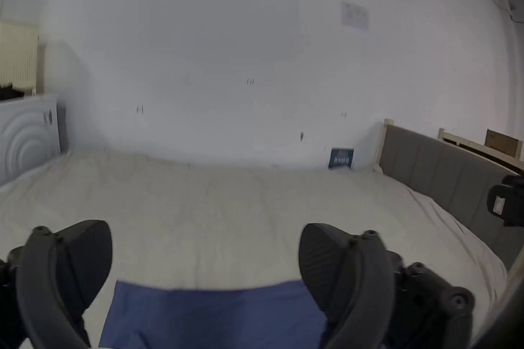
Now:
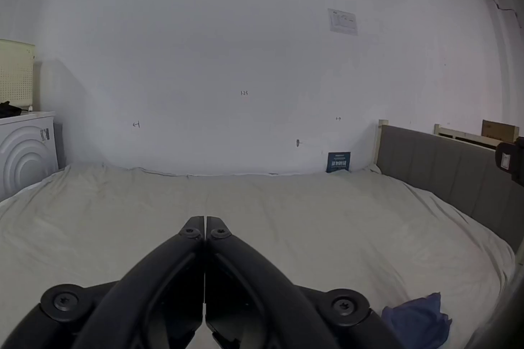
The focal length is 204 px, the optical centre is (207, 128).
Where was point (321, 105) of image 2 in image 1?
[328, 100]
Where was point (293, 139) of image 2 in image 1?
[296, 133]
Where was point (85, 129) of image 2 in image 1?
[88, 113]
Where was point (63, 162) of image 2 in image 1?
[65, 145]
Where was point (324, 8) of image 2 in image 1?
[337, 2]
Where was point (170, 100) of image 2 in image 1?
[176, 86]
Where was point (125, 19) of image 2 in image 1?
[132, 3]
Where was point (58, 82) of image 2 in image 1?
[62, 65]
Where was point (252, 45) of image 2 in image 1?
[261, 34]
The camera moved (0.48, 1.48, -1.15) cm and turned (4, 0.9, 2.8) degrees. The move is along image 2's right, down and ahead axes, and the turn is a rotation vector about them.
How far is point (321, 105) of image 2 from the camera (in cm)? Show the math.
In image 1: (328, 100)
Lens distortion: too large to triangulate
Depth ≈ 111.8 cm
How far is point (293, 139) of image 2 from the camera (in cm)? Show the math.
In image 1: (296, 133)
Lens distortion: too large to triangulate
Depth ≈ 115.7 cm
